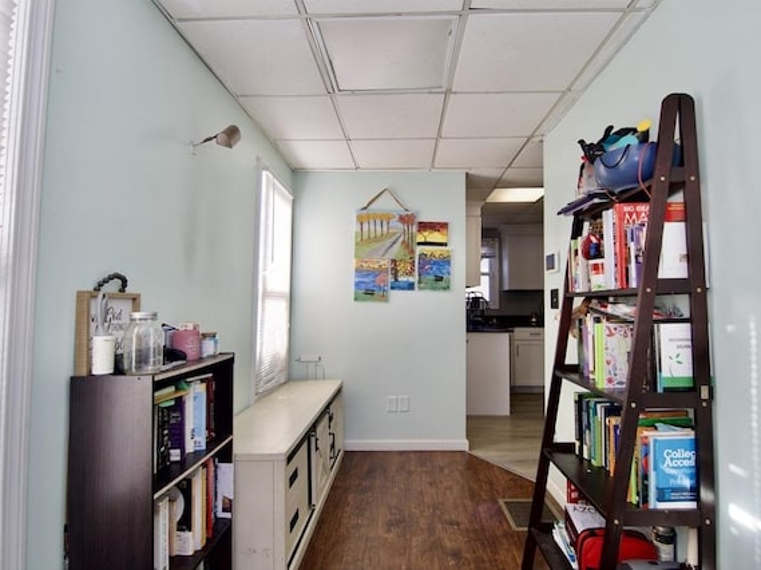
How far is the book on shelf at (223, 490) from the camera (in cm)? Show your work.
Opposite edges: (225, 462), (224, 518)
Physical size ≈ 23.9 cm
Apparent size = √((225 − 224)² + (518 − 462)²) = 56 px
Focal length ≈ 400 px
Distance from the camera = focal length × physical size ÷ apparent size = 400 × 23.9 ÷ 56 = 170.7 cm
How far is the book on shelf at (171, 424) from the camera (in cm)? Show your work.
Opposite edges: (176, 395), (176, 462)
Physical size ≈ 24.1 cm
Apparent size = 462 − 395 = 67 px
Distance from the camera = focal length × physical size ÷ apparent size = 400 × 24.1 ÷ 67 = 143.9 cm
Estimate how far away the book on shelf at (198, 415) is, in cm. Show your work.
Opposite edges: (198, 380), (201, 450)
Physical size ≈ 27.2 cm
Apparent size = √((201 − 198)² + (450 − 380)²) = 70 px
Distance from the camera = focal length × physical size ÷ apparent size = 400 × 27.2 ÷ 70 = 155.4 cm
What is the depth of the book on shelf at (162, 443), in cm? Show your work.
Opposite edges: (162, 405), (161, 469)
Physical size ≈ 21.9 cm
Apparent size = √((162 − 161)² + (469 − 405)²) = 64 px
Distance from the camera = focal length × physical size ÷ apparent size = 400 × 21.9 ÷ 64 = 136.9 cm
